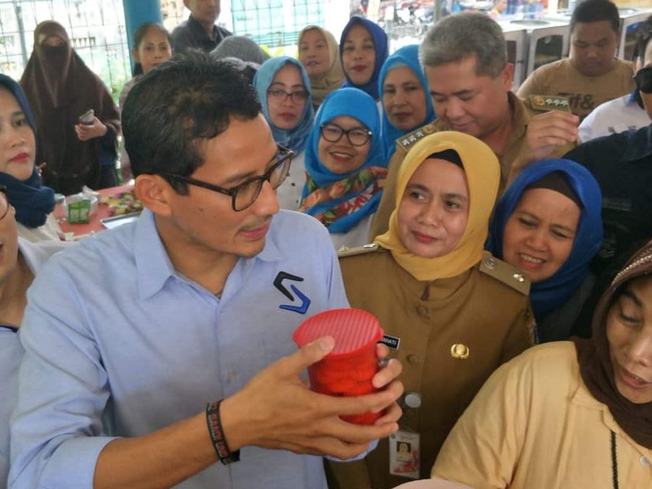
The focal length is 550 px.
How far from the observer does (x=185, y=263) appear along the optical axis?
138cm

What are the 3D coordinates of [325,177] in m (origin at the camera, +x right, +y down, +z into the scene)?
(0.00, -0.37, 3.05)

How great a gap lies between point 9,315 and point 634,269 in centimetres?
171

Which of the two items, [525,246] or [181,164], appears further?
[525,246]

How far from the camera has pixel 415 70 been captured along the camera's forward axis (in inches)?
126

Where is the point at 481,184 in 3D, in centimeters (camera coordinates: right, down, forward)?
(55, -21, 196)

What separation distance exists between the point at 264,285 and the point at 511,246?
3.72 feet

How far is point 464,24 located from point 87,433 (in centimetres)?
232

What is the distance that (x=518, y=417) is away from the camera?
1556 millimetres

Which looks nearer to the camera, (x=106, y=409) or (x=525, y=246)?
(x=106, y=409)

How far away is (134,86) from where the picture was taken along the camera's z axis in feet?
4.01

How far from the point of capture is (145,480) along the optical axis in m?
1.08

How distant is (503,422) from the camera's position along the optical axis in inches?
61.7

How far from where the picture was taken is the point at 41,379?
116 centimetres

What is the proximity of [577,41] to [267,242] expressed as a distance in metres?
3.68

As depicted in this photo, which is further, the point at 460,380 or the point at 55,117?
the point at 55,117

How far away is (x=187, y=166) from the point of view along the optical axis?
4.01 ft

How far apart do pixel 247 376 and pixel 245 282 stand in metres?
0.24

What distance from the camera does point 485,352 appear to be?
1.91 metres

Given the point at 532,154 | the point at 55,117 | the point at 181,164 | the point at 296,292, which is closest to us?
the point at 181,164

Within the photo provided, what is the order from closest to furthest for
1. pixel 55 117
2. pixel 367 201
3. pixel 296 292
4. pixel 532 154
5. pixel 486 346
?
pixel 296 292 < pixel 486 346 < pixel 532 154 < pixel 367 201 < pixel 55 117

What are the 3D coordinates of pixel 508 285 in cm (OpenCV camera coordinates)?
(63, 14, 192)

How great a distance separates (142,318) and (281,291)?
1.15 feet
